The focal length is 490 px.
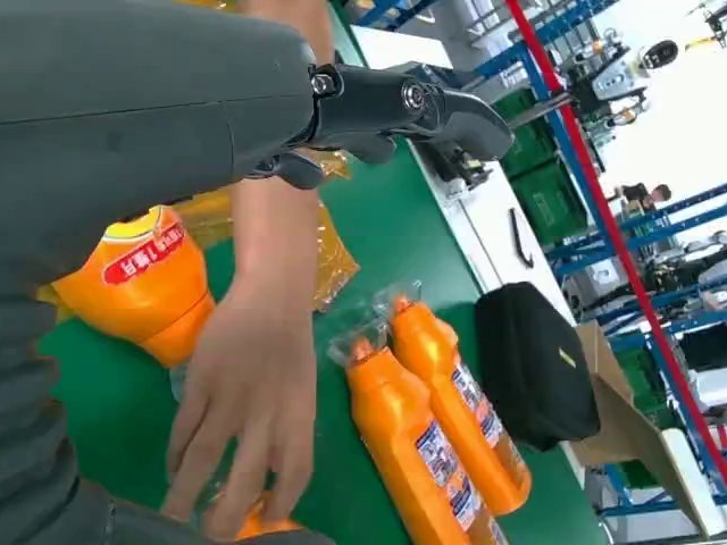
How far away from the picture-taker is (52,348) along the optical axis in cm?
28.4

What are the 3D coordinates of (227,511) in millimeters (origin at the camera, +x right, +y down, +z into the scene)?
(-73, 130, 266)

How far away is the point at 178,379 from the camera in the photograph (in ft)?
1.085

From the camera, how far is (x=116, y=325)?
28.5cm

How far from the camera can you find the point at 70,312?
0.980ft

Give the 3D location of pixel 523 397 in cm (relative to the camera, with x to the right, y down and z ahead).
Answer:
(21.8, 17.1, 65.3)

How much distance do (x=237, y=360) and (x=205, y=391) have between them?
0.024 metres

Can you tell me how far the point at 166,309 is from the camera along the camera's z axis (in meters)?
0.291

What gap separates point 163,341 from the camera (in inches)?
11.90

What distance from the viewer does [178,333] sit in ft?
0.996

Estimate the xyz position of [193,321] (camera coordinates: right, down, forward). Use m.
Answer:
(-0.105, 0.031, 0.309)

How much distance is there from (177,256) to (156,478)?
13.7 cm

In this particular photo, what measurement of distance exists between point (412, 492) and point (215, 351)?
0.241 meters

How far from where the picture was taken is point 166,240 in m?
0.291

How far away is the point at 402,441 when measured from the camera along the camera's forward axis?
1.390 feet
